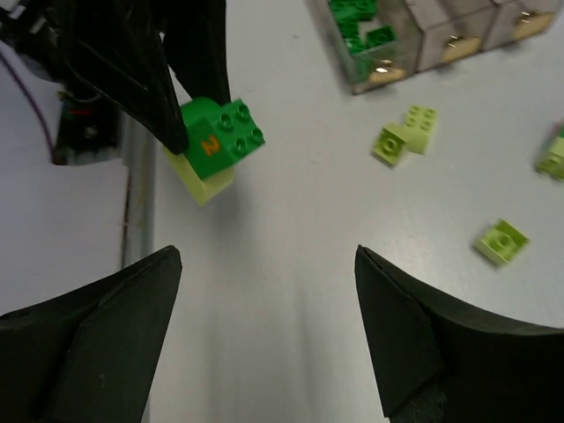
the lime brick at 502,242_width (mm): 37
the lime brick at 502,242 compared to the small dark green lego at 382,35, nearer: lime brick
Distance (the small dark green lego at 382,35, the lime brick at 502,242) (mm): 277
